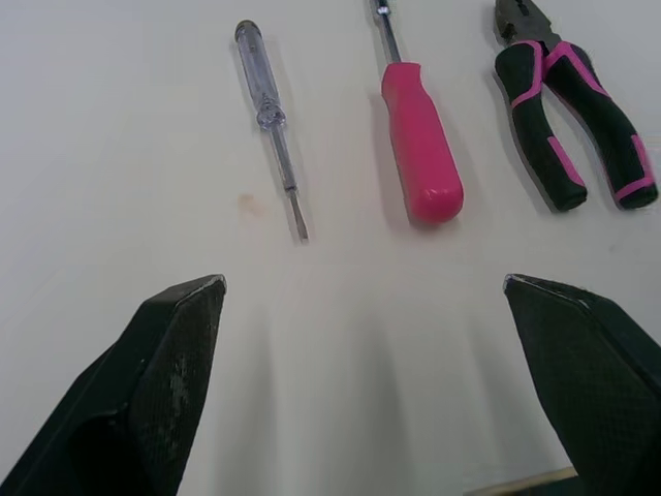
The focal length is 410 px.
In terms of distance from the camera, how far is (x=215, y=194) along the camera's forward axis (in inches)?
6.92

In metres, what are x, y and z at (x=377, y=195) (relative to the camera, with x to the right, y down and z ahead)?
(0.020, -0.023, 0.179)

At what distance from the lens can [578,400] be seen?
7.3cm

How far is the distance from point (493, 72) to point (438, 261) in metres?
0.119

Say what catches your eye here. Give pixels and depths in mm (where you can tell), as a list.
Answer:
- slim clear-handled screwdriver [269,123]
- pink-handled screwdriver [418,140]: 169 mm
- black-and-pink pliers [581,112]: 199 mm

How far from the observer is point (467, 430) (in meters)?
0.137

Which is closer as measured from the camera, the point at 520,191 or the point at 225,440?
the point at 225,440

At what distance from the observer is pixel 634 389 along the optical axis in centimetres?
6.1

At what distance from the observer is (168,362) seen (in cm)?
6.7

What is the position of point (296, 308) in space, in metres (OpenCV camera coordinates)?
(-0.013, 0.022, 0.154)

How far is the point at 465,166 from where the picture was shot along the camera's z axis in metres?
0.188

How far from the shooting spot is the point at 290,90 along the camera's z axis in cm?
20.6

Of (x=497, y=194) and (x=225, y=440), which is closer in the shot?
(x=225, y=440)

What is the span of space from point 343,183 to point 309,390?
0.088 meters

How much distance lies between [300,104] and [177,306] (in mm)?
152

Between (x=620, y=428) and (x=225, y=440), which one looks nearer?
(x=620, y=428)

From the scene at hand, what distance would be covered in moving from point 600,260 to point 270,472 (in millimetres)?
152

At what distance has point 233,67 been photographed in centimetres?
21.2
